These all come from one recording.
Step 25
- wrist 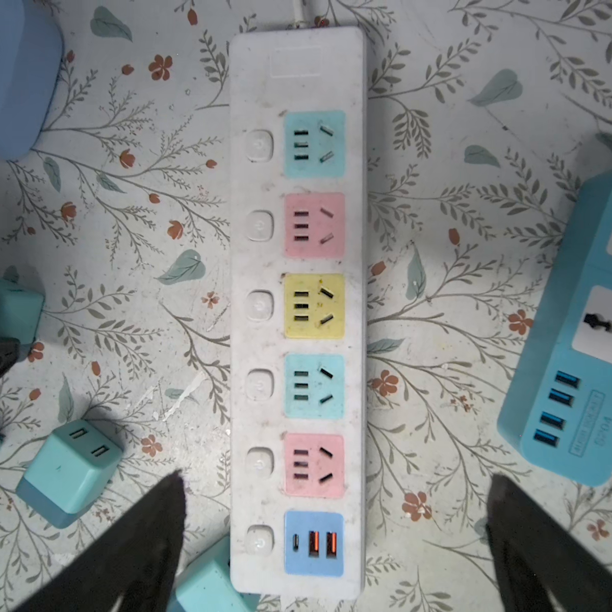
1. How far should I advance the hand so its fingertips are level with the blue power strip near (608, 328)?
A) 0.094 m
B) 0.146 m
A)
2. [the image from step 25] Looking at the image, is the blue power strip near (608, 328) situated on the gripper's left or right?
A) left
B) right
B)
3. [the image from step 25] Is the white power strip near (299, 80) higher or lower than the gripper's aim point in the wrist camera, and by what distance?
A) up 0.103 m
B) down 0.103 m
A)
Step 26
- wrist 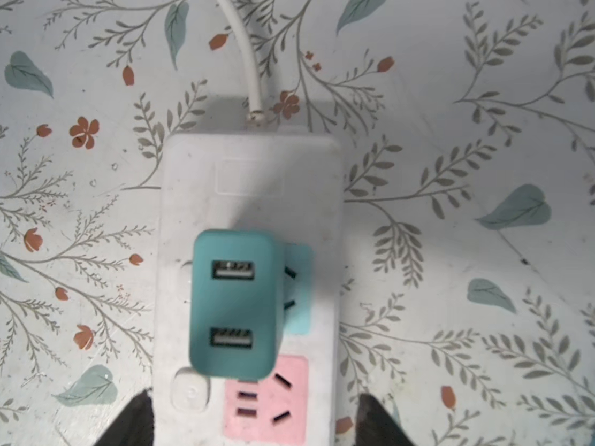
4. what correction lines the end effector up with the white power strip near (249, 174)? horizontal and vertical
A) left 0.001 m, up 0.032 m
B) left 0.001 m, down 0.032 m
A)
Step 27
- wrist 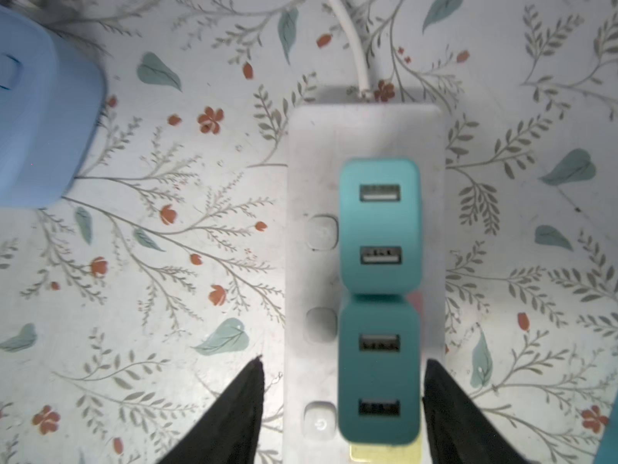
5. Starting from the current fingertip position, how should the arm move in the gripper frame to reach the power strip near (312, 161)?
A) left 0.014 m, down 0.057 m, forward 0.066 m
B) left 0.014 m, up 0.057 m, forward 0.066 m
B)
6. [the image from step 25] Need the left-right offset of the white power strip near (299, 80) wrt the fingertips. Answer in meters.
Left 0.018 m
